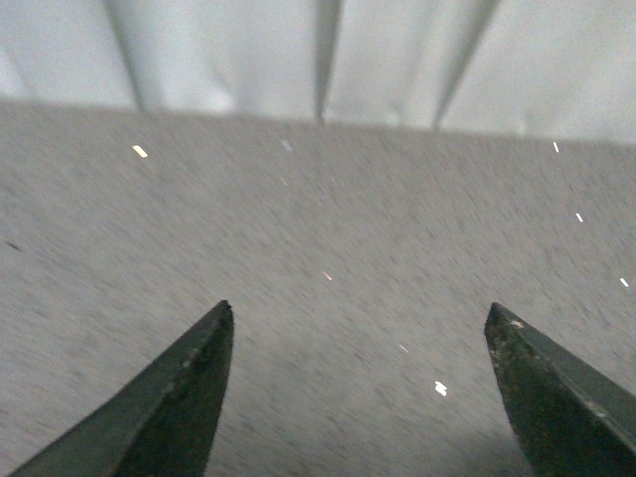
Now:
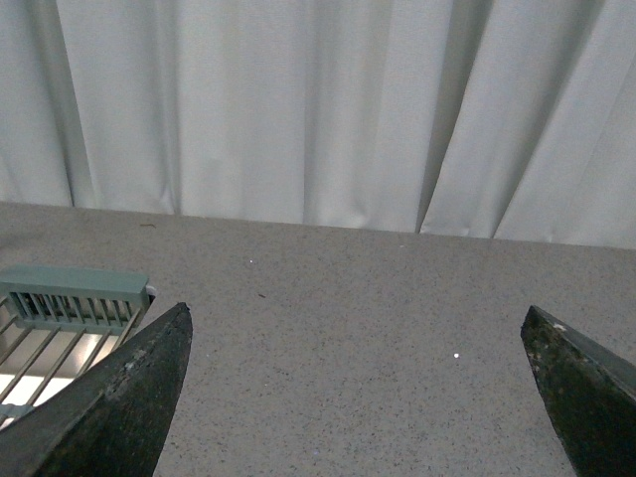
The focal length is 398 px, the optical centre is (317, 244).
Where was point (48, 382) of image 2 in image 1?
out of view
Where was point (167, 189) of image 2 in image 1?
out of view
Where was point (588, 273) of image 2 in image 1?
[568, 189]
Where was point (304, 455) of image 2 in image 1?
out of view
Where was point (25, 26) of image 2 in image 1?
out of view
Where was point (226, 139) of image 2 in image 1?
out of view
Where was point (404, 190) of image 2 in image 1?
[285, 47]
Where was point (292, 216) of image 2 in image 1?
[114, 94]
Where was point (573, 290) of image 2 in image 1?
[540, 220]
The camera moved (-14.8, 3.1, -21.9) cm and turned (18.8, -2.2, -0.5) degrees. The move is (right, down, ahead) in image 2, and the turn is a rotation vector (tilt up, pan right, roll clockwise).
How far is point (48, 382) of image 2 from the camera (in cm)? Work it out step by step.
Match in image 1: out of view, so can't triangulate
Estimated depth ≈ 40.6 cm
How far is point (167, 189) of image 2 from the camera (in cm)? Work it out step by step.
Match in image 1: out of view, so can't triangulate
Estimated depth ≈ 65.9 cm
